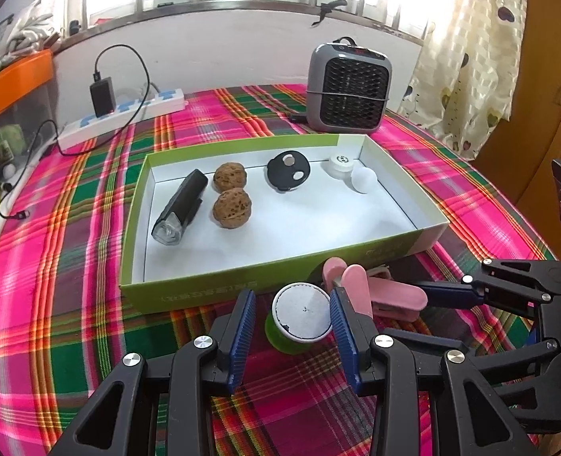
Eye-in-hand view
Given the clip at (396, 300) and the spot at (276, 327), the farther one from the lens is the clip at (396, 300).
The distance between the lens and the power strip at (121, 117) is three hundred twenty-four millimetres.
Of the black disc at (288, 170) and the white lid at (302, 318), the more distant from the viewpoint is the black disc.
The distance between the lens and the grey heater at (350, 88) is two hundred seventy-six millimetres.
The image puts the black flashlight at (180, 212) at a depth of one hundred seventy-one millimetres.
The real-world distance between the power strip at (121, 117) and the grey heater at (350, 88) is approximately three hundred sixty-six millimetres.
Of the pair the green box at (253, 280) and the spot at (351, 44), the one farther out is the spot at (351, 44).
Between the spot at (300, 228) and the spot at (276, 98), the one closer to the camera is the spot at (300, 228).
